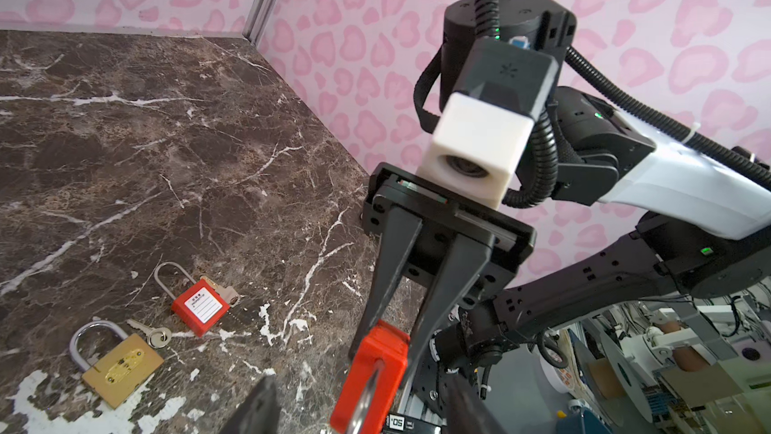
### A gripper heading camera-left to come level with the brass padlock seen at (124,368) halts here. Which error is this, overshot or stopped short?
stopped short

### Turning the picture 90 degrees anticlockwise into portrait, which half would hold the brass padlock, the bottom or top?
bottom

